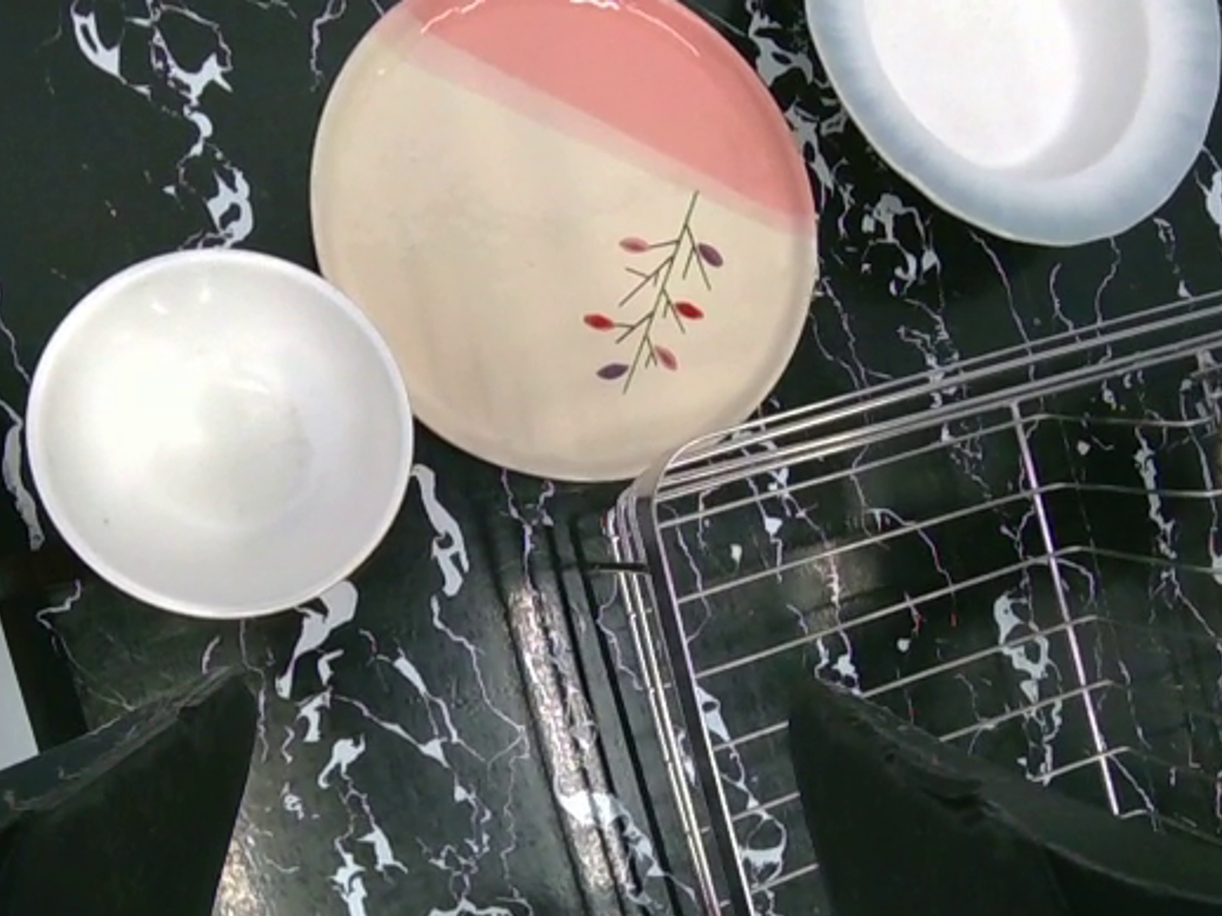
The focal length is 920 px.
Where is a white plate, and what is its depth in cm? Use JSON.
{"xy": [220, 422], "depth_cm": 33.0}
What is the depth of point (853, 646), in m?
0.403
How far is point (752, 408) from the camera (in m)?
0.382
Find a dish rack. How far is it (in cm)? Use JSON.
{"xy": [994, 542], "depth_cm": 42.3}
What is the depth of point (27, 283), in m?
0.329
